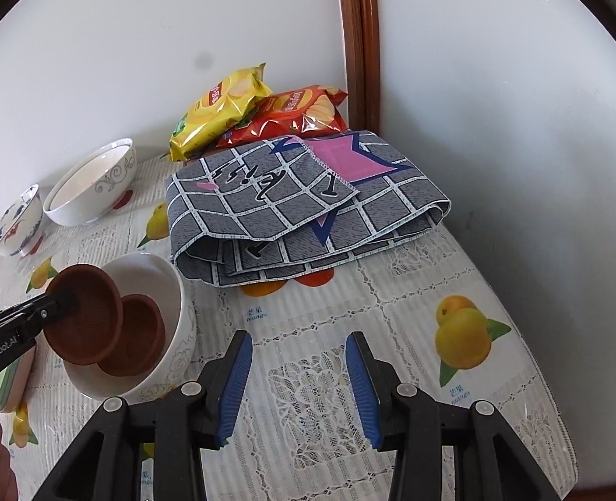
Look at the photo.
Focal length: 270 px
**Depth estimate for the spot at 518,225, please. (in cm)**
27.8 centimeters

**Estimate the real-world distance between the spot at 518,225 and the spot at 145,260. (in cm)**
42.1 centimeters

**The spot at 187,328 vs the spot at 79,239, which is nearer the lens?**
the spot at 187,328

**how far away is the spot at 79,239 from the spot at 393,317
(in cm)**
43.7 centimeters

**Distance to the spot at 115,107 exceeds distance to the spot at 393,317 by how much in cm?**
16.1 centimeters

